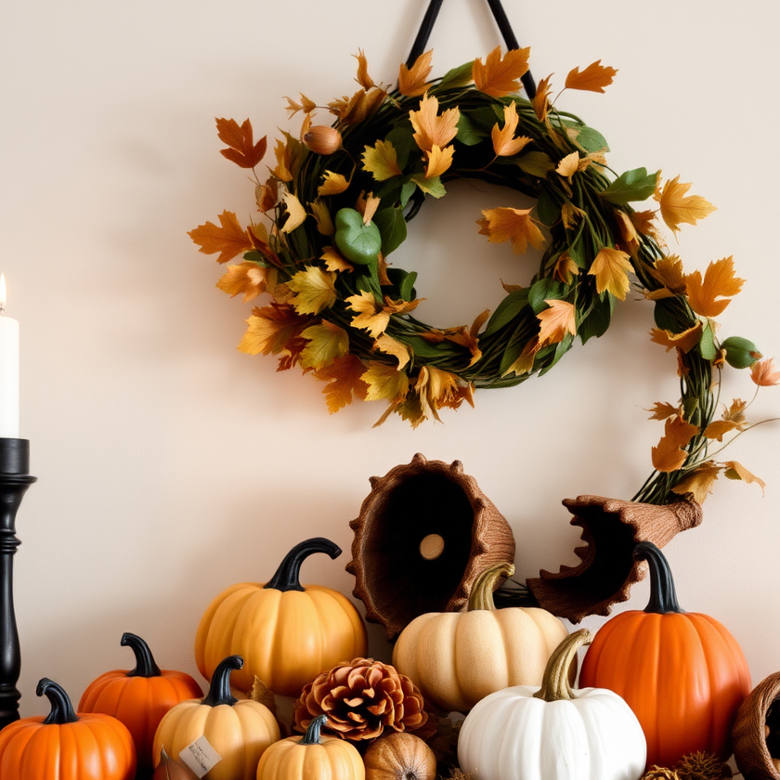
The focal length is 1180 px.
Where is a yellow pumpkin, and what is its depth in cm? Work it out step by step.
Location: (476, 647)
Edge pixels: (398, 670), (563, 622)
Size in the image = sqrt((563 - 398)^2 + (670 - 622)^2) = 172 px
Real size: about 13.6 cm
Distance = focal length * real size / size in the image = 1180 * 13.6 / 172 = 93.3 cm
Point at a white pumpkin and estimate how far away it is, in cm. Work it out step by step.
Location: (555, 742)
Edge pixels: (461, 733), (645, 750)
Size in the image = sqrt((645 - 461)^2 + (750 - 733)^2) = 185 px
Real size: about 13.5 cm
Distance = focal length * real size / size in the image = 1180 * 13.5 / 185 = 86.1 cm
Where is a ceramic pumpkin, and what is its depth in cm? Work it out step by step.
Location: (671, 669)
Edge pixels: (638, 545), (710, 752)
Size in the image = sqrt((710 - 638)^2 + (752 - 545)^2) = 219 px
Real size: about 17.1 cm
Distance = focal length * real size / size in the image = 1180 * 17.1 / 219 = 92.1 cm
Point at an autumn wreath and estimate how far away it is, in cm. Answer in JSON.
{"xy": [538, 319], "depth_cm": 102.8}
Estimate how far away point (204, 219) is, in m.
1.085
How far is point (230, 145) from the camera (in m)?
1.049
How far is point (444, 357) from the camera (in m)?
1.051
